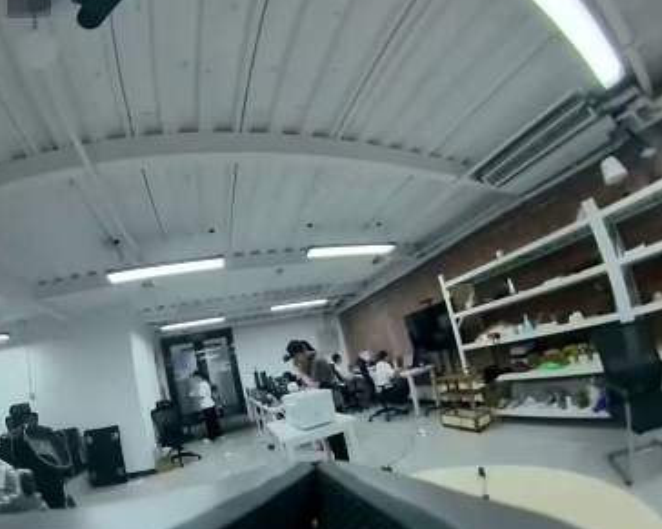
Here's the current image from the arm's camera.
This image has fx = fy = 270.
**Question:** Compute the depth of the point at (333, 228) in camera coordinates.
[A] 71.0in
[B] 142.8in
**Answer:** [B]

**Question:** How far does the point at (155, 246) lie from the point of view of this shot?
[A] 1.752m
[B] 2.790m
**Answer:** [B]

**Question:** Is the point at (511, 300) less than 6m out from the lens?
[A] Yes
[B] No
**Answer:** [A]

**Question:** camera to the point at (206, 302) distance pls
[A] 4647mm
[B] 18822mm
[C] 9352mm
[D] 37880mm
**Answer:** [A]

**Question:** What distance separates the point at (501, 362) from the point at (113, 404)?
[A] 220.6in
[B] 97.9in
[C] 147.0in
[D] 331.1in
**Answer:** [A]

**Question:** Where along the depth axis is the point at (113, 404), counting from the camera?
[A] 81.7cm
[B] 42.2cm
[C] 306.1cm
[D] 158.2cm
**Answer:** [C]

